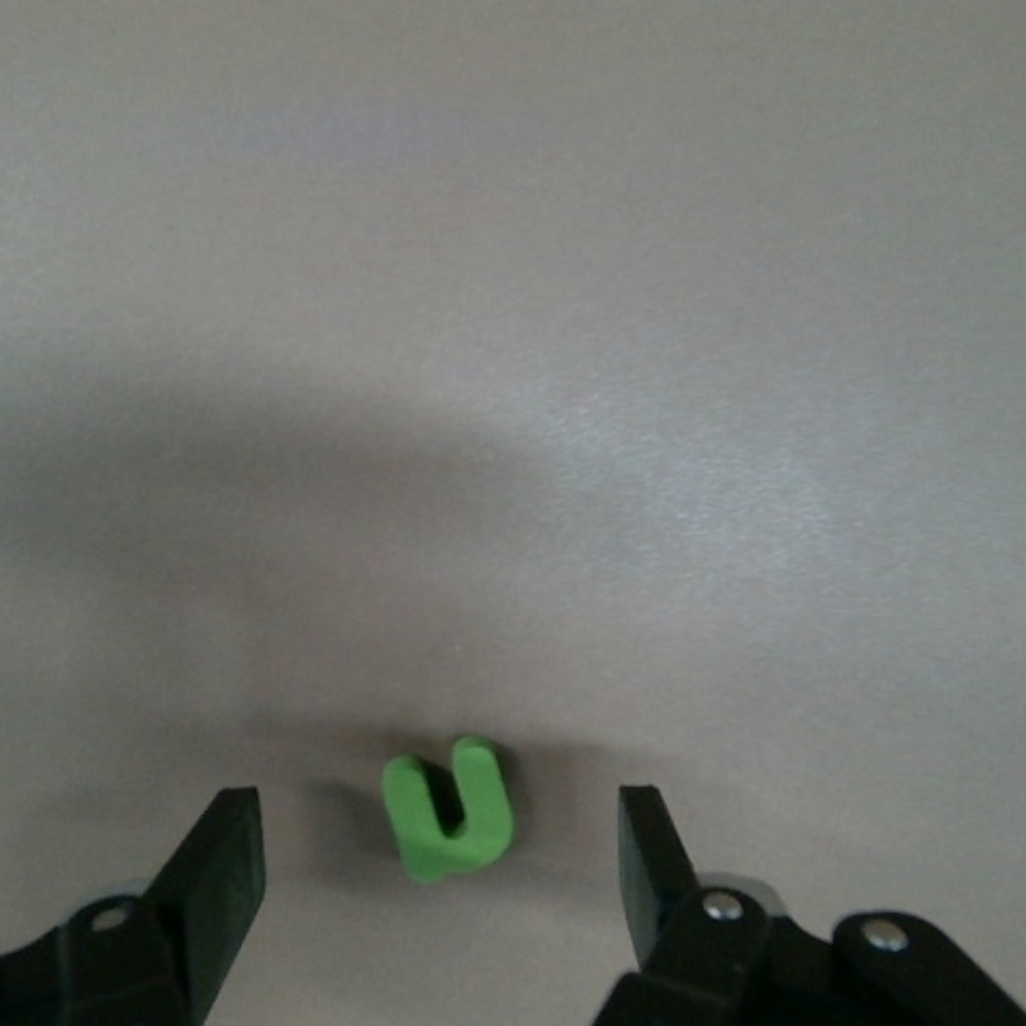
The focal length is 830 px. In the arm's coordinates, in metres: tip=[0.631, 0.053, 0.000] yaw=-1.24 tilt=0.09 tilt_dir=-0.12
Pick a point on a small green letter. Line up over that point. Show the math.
Small green letter: pixel (447, 811)
Spot straight below the gripper: (439, 817)
Offset right in the picture ≈ 0.001 m
Offset up in the picture ≈ -0.001 m
Picture right, in the arm's axes = (cos(yaw), sin(yaw)) = (cos(-1.24), sin(-1.24)) = (0.325, -0.946)
Picture up, in the arm's axes = (-sin(yaw), cos(yaw)) = (0.946, 0.325)
Move = offset right × picture right + offset up × picture up = 0.001 × (0.325, -0.946) + (-0.001) × (0.946, 0.325) = (-0.001, -0.001) m
New position = tip + move = (0.631, 0.053) + (-0.001, -0.001) = (0.630, 0.052) m
Distance to move = √((-0.001)² + (-0.001)²) = 0.001 m
Lined up to begin with (within 0.02 m)? 0.001 < 0.02, so yes
